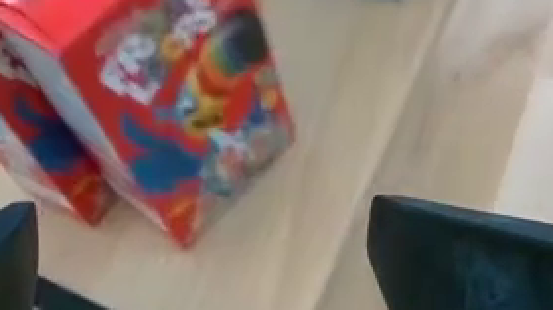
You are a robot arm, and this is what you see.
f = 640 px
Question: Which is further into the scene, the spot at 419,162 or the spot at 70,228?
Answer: The spot at 419,162 sits farther back.

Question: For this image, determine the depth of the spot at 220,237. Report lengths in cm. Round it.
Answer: Estimated at 27 cm.

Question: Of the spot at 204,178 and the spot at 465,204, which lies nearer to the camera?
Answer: Going with the spot at 204,178.

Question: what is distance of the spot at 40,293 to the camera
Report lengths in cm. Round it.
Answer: Roughly 23 cm from the viewpoint.

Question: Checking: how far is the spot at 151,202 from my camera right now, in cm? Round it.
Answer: 23 cm from the camera.

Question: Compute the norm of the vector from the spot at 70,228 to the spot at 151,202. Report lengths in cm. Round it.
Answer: About 7 cm apart.

